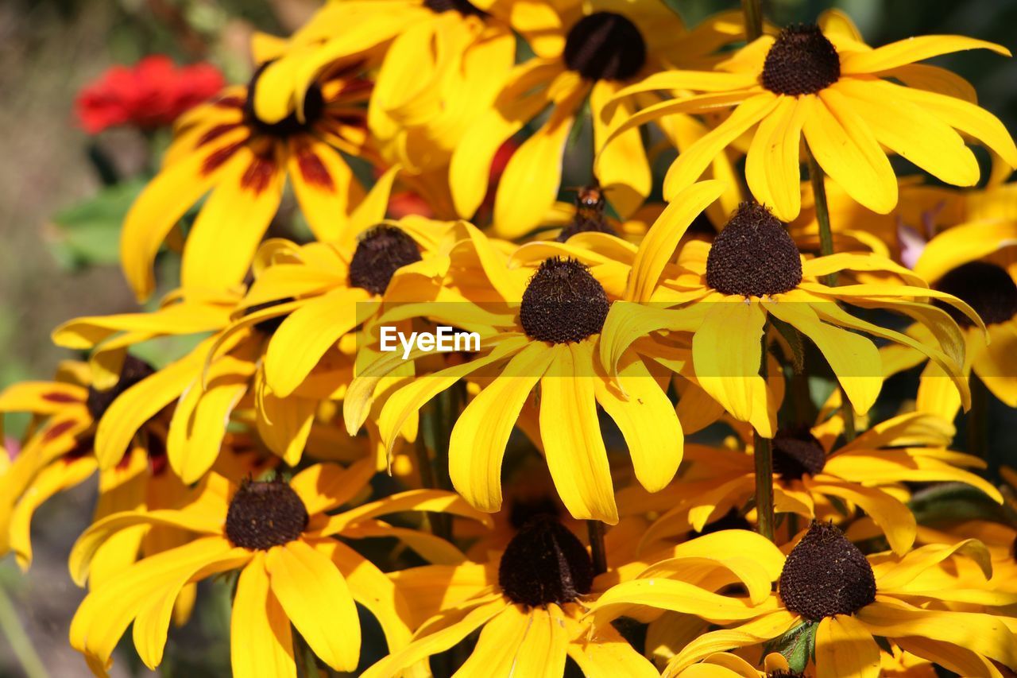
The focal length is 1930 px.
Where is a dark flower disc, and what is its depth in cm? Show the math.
Pixel: (826, 575)
Endpoints: (788, 554), (872, 601)
Apparent size = √((872 − 788)² + (601 − 554)²) = 96 px
Actual size ≈ 1.9 cm
Depth = focal length × actual size / apparent size = 1930 × 1.9 / 96 = 38.2 cm
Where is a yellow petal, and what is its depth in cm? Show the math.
Pixel: (574, 435)
Endpoints: (560, 345), (589, 518)
Apparent size = √((589 − 560)² + (518 − 345)²) = 175 px
Actual size ≈ 3.5 cm
Depth = focal length × actual size / apparent size = 1930 × 3.5 / 175 = 38.6 cm
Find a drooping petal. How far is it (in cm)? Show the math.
Pixel: (493, 428)
Endpoints: (463, 495), (534, 342)
Apparent size = √((534 − 463)² + (495 − 342)²) = 169 px
Actual size ≈ 3.4 cm
Depth = focal length × actual size / apparent size = 1930 × 3.4 / 169 = 38.8 cm
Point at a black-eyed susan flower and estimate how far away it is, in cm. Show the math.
Pixel: (547, 606)
Endpoints: (364, 674), (773, 573)
Apparent size = √((773 − 364)² + (674 − 573)²) = 421 px
Actual size ≈ 8.9 cm
Depth = focal length × actual size / apparent size = 1930 × 8.9 / 421 = 40.8 cm
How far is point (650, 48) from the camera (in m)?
0.515
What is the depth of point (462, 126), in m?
0.509
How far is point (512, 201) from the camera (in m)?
0.498
